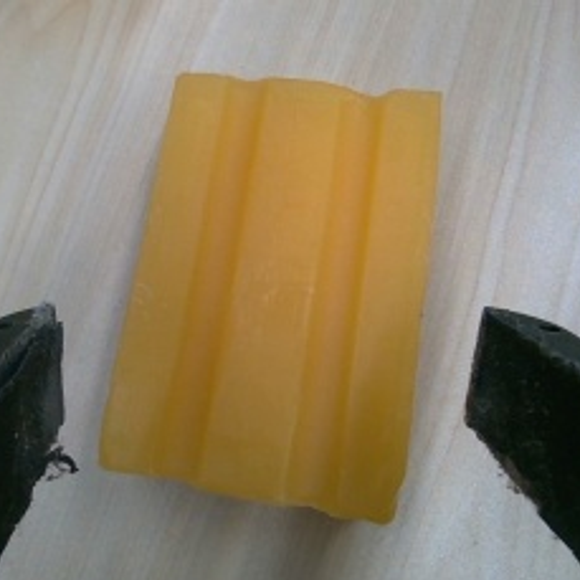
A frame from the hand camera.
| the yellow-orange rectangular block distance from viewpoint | 132 millimeters. |
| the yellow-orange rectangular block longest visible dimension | 106 millimeters. |
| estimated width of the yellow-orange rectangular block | 69 millimeters. |
